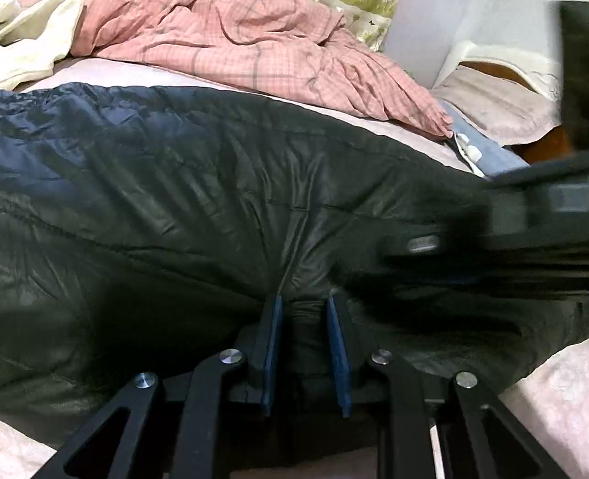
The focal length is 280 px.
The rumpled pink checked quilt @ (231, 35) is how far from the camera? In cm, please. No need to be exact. 49
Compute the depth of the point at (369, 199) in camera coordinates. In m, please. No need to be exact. 0.16
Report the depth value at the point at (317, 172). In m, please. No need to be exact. 0.15
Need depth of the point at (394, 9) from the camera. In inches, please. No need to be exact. 35
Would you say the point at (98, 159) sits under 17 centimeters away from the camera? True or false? True
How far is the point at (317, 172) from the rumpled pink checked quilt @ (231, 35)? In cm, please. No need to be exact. 56
